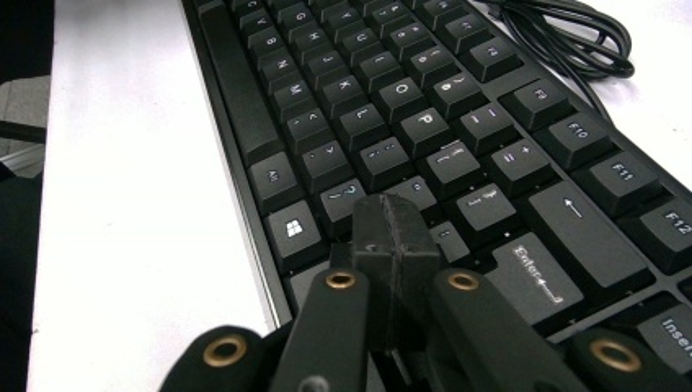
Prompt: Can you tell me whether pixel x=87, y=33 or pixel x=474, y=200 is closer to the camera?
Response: pixel x=474, y=200

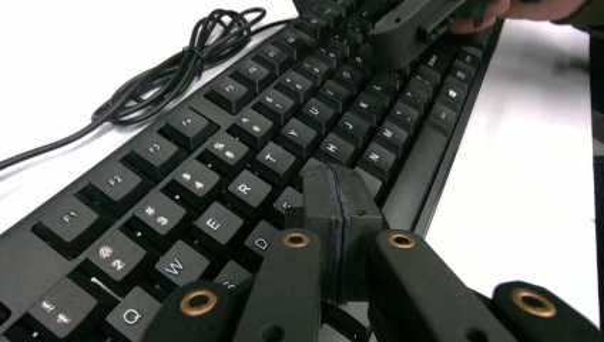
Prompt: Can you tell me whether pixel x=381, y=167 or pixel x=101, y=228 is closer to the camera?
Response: pixel x=101, y=228

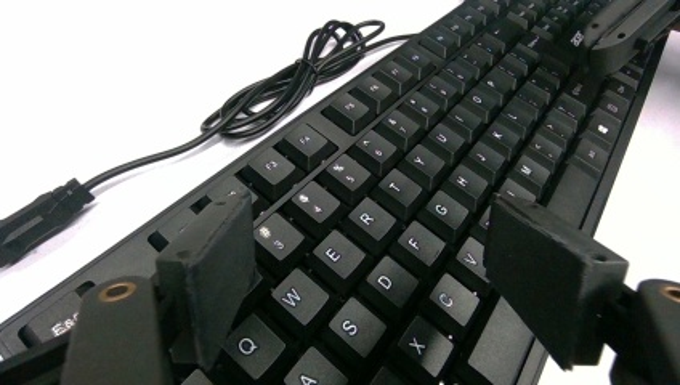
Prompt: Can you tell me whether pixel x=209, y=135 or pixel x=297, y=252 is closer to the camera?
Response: pixel x=297, y=252

